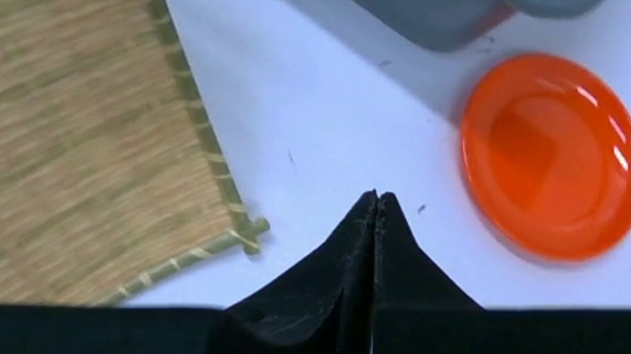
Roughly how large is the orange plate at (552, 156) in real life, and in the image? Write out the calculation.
Real size ≈ 15.3 cm
Edges: (477, 83), (627, 233)
Size in the image = √((627 − 477)² + (233 − 83)²) = 212 px
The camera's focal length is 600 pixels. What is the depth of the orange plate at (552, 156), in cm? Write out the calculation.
Depth = focal length × real size / size in the image = 600 × 15.3 / 212 = 43.3 cm
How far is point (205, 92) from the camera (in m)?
0.365
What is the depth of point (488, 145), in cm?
41.7
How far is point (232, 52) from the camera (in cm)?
37.7
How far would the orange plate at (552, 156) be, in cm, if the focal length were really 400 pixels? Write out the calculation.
Depth = focal length × real size / size in the image = 400 × 15.3 / 212 = 28.9 cm
